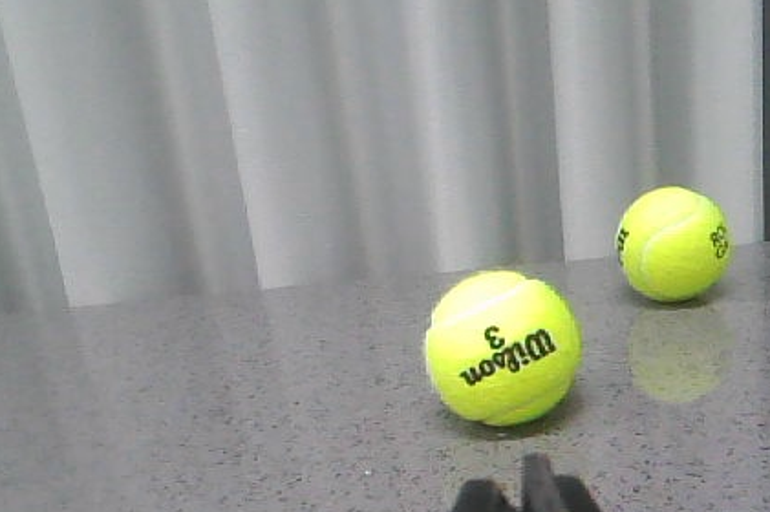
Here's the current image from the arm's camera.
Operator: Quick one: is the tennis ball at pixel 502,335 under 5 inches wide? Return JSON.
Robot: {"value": true}
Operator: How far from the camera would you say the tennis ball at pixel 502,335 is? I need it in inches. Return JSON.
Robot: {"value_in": 14.5}
